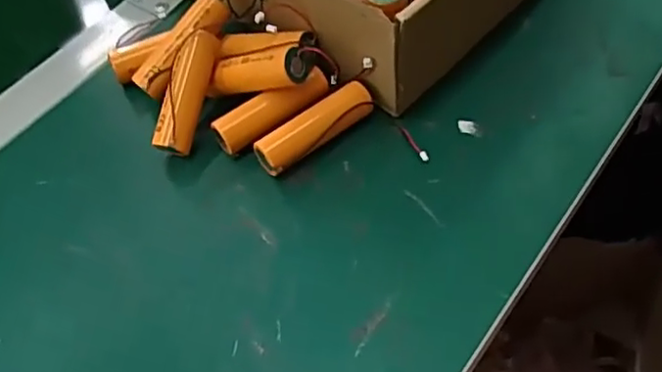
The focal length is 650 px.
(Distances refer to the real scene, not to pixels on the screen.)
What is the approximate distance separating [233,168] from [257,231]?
48mm

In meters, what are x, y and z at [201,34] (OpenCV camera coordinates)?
(-0.076, -0.088, 0.379)

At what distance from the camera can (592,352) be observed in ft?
2.940

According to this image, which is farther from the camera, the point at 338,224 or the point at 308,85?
the point at 308,85

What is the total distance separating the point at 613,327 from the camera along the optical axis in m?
0.821

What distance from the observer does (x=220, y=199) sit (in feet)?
1.193

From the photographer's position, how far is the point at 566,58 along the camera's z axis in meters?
0.405

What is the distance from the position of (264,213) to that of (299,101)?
0.072 meters

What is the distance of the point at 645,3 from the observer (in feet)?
1.516

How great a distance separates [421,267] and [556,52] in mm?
181

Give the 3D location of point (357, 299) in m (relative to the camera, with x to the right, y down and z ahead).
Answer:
(0.013, 0.056, 0.319)

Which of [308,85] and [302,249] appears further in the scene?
[308,85]

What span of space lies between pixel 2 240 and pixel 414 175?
23.0 cm

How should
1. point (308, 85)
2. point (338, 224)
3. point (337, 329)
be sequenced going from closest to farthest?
point (337, 329) < point (338, 224) < point (308, 85)

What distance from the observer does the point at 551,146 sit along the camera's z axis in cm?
36.4

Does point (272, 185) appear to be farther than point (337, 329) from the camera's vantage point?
Yes

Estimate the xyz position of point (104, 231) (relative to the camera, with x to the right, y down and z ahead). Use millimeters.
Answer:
(-126, 25, 360)

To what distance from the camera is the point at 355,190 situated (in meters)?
0.357

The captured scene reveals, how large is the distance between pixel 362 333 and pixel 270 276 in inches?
2.19

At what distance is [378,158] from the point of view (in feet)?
1.205

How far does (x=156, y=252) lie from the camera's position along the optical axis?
34.9 cm

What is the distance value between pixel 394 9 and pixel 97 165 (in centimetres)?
19.5

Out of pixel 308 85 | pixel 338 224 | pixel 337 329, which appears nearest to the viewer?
pixel 337 329
